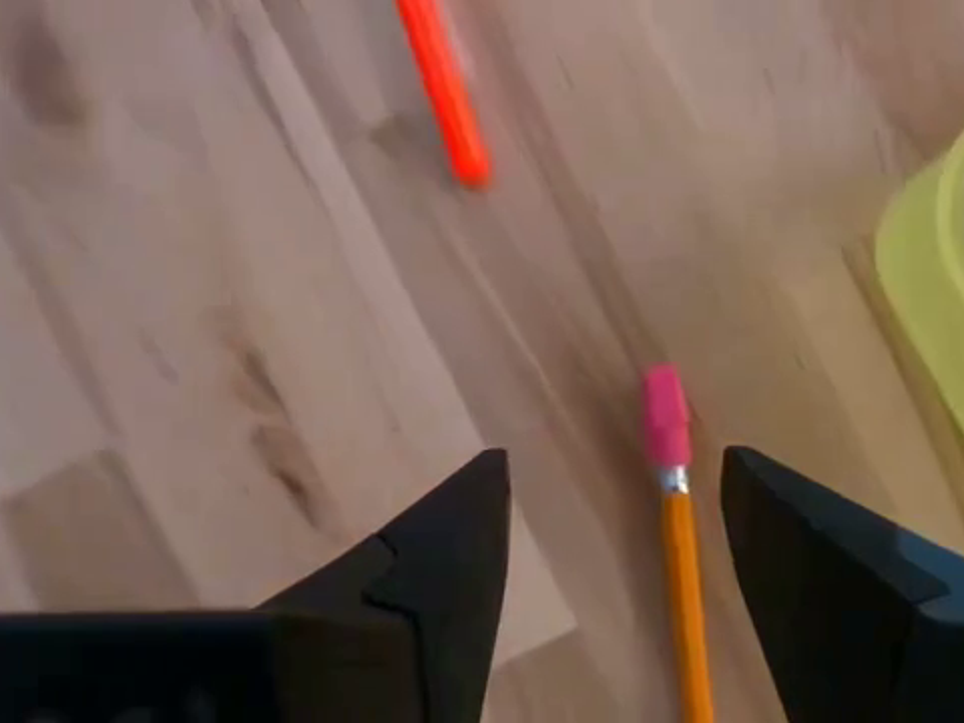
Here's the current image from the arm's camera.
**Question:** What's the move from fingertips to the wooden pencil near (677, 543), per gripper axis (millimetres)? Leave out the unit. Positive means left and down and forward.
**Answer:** (-18, +46, +44)

